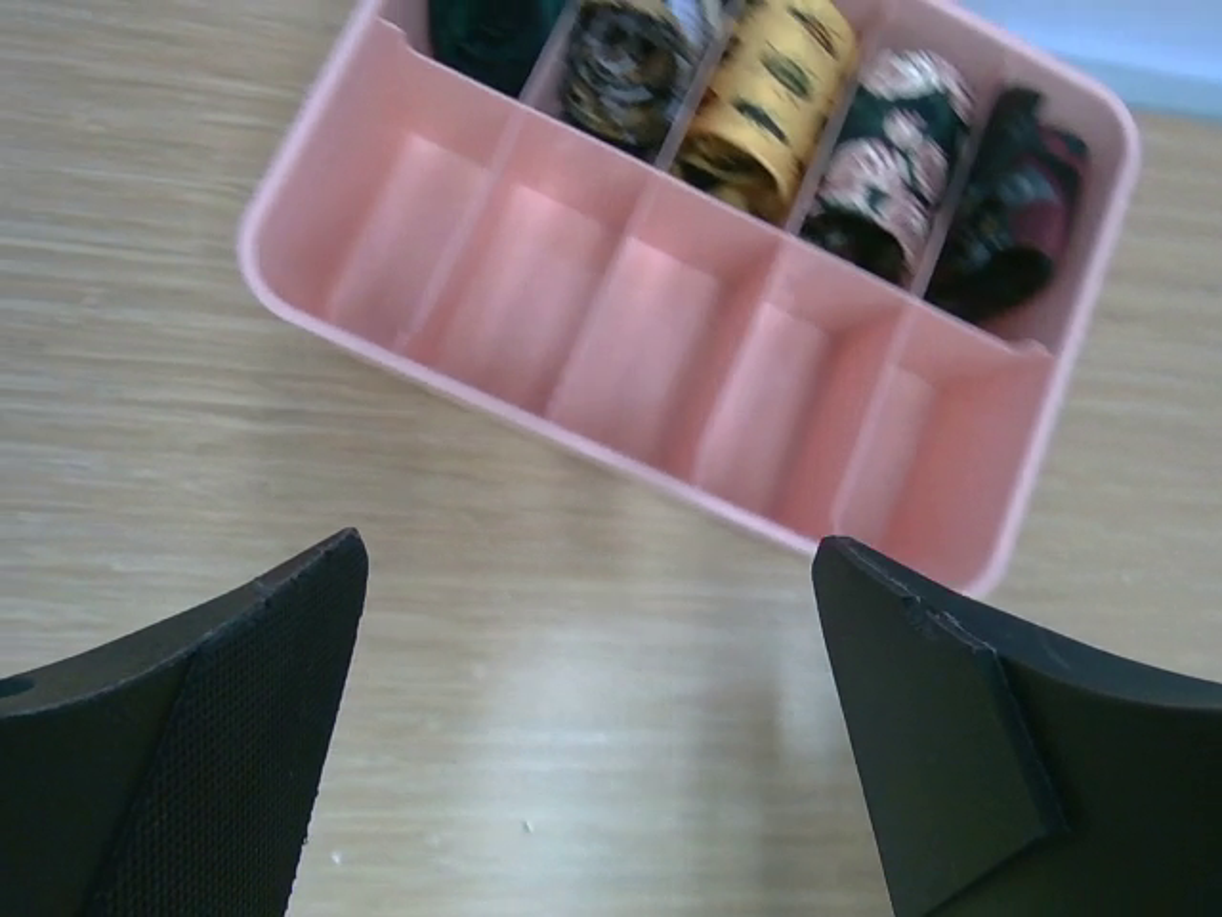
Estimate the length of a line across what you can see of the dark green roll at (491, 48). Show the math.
Real span ≈ 4.5 cm
Edge pixels: (434, 48), (541, 48)
Apparent span = 541 − 434 = 107 px
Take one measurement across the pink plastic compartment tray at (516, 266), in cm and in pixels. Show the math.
Real span ≈ 30.3 cm
Edge pixels: (339, 41), (1073, 365)
Apparent span = √((1073 − 339)² + (365 − 41)²) = 802 px
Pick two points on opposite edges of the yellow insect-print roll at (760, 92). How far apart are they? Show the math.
Real span ≈ 4.8 cm
Edge pixels: (716, 72), (824, 122)
Apparent span = √((824 − 716)² + (122 − 72)²) = 119 px
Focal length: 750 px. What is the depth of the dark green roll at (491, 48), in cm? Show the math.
Depth = focal length × real span ÷ apparent span = 750 × 4.5 ÷ 107 = 31.5 cm
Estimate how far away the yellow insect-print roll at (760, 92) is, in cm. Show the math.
Depth = focal length × real span ÷ apparent span = 750 × 4.8 ÷ 119 = 30.3 cm
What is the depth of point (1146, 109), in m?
0.417
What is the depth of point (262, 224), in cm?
26.0
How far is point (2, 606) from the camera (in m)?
0.307
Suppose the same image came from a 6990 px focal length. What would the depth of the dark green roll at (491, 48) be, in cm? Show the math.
Depth = focal length × real span ÷ apparent span = 6990 × 4.5 ÷ 107 = 294.0 cm
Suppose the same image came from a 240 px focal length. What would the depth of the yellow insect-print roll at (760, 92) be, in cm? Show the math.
Depth = focal length × real span ÷ apparent span = 240 × 4.8 ÷ 119 = 9.7 cm
